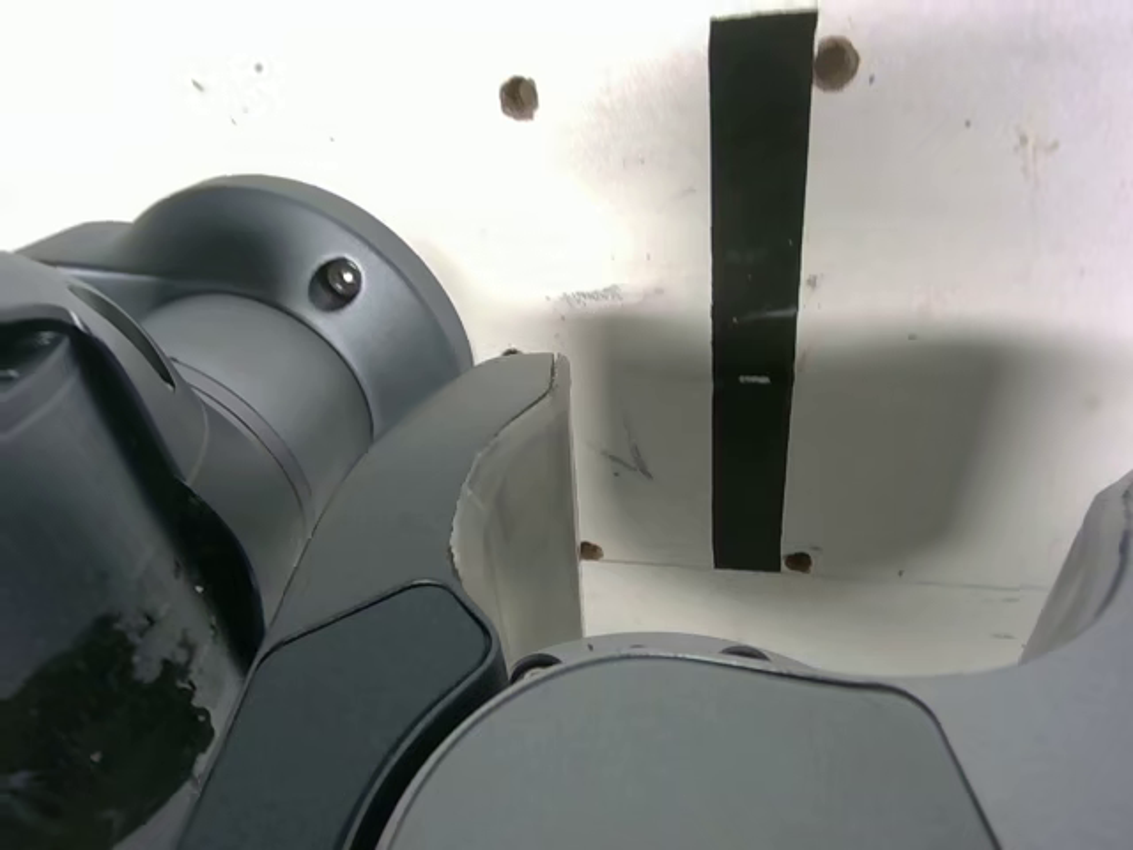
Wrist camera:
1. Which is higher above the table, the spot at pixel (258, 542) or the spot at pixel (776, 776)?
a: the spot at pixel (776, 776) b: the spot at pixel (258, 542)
a
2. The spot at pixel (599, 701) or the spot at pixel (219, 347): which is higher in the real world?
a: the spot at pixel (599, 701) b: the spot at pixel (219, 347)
a
